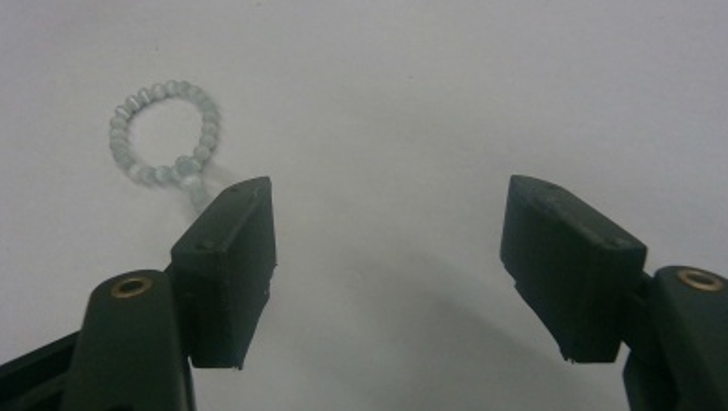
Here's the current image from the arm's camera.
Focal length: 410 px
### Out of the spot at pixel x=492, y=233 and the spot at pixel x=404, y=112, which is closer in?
spot at pixel x=492, y=233

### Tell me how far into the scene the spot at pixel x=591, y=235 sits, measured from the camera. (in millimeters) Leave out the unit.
73

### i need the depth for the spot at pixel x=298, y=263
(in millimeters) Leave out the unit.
133

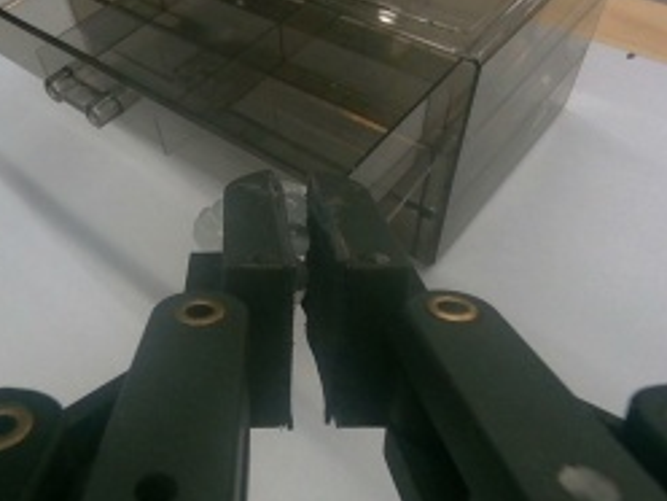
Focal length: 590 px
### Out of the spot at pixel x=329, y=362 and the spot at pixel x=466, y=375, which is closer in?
spot at pixel x=466, y=375

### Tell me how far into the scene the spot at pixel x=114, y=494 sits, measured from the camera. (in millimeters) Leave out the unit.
48

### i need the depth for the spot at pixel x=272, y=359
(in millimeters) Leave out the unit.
83

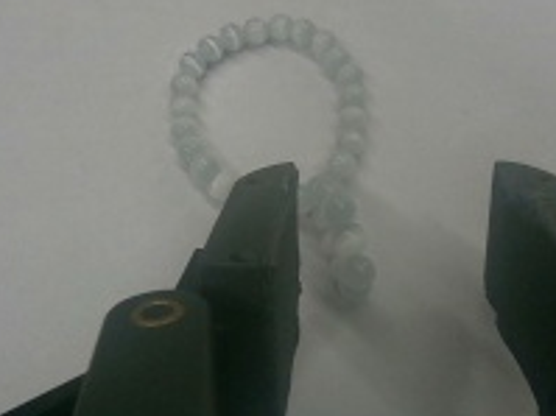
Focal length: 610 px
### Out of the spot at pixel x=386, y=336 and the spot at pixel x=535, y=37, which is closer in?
spot at pixel x=386, y=336

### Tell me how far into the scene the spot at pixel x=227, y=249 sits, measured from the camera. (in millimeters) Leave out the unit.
78

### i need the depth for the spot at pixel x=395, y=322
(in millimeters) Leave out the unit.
110

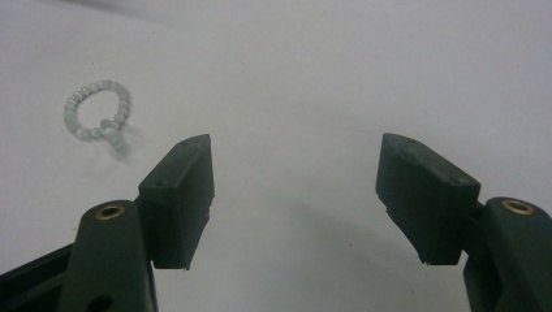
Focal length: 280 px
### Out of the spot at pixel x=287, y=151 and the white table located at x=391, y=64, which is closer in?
spot at pixel x=287, y=151

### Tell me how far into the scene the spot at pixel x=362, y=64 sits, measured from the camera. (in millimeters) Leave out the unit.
194

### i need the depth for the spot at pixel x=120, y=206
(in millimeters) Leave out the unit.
71

